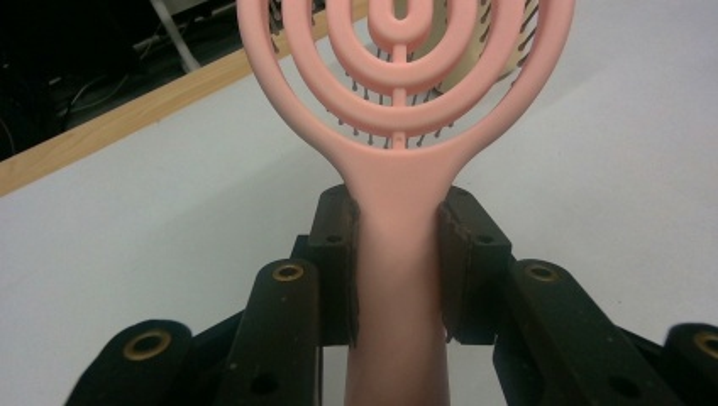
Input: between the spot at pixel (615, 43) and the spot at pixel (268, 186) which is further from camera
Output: Looks like the spot at pixel (615, 43).
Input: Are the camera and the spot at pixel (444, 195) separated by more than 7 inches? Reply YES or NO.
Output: NO
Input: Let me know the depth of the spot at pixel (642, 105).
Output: 10.3 inches.
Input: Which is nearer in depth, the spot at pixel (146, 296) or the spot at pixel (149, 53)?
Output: The spot at pixel (146, 296) is nearer.
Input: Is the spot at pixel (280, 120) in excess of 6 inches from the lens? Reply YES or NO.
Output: YES
